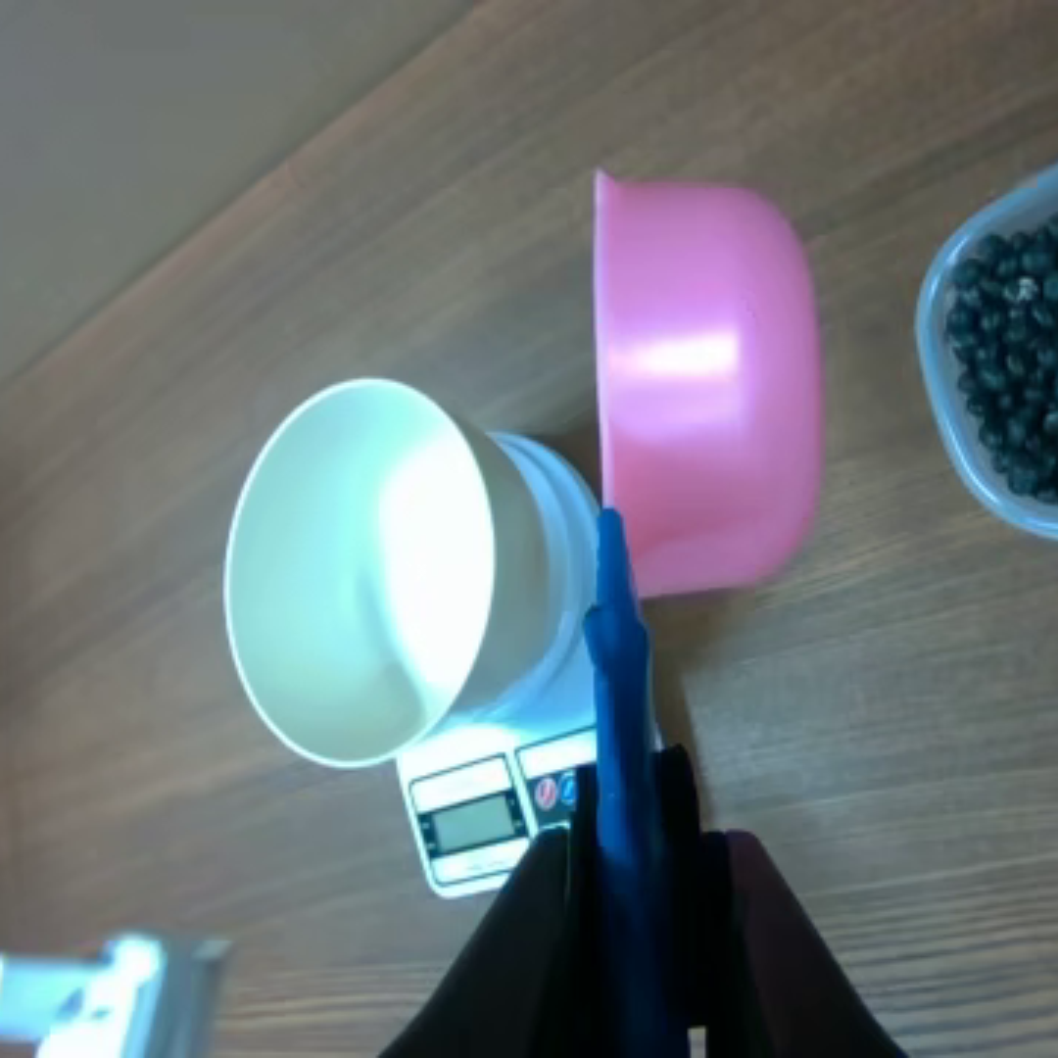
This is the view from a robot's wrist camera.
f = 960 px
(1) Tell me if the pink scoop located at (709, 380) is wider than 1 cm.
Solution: yes
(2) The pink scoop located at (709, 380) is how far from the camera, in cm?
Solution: 13.7 cm
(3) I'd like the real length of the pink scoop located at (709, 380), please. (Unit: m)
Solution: 0.062 m
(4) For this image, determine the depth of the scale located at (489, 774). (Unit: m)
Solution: 0.462 m
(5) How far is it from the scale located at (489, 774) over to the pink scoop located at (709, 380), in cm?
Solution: 36.5 cm
